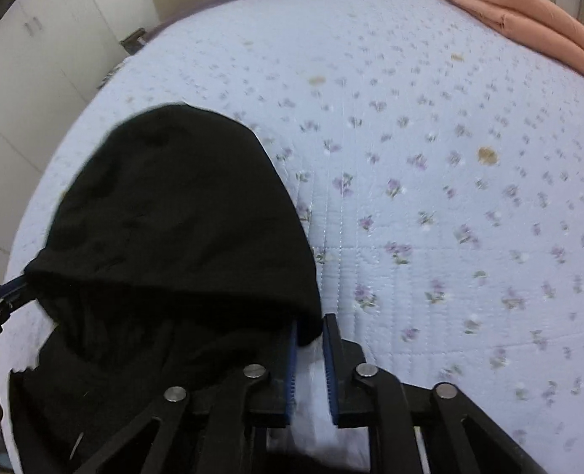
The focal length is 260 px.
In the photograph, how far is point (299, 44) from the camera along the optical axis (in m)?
0.312

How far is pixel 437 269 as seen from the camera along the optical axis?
140 millimetres

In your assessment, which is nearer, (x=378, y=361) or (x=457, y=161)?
(x=378, y=361)

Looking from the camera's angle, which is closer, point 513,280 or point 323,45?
point 513,280

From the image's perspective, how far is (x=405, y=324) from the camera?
0.131 metres

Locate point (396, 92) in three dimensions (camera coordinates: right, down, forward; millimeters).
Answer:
(104, -151, 223)

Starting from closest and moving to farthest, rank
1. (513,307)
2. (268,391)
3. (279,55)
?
(268,391), (513,307), (279,55)

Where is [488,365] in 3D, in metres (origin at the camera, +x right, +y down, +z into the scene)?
(0.116, 0.075, 0.107)

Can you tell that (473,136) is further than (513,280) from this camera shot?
Yes

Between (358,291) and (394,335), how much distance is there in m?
0.034

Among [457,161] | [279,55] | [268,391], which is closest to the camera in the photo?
[268,391]

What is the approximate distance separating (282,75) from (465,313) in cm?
30.0

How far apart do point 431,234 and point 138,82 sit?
576 millimetres

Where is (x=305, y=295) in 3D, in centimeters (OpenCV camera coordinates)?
(0.6, 2.9, 12.5)

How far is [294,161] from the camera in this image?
0.196 metres

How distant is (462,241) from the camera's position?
0.145 meters

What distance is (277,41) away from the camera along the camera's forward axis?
1.094 ft

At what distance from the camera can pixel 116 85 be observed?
45.4 centimetres

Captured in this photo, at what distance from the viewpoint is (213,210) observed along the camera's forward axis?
142 millimetres

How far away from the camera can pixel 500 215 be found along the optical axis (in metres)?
0.146

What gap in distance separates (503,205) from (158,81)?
20.27 inches

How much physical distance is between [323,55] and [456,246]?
0.950ft
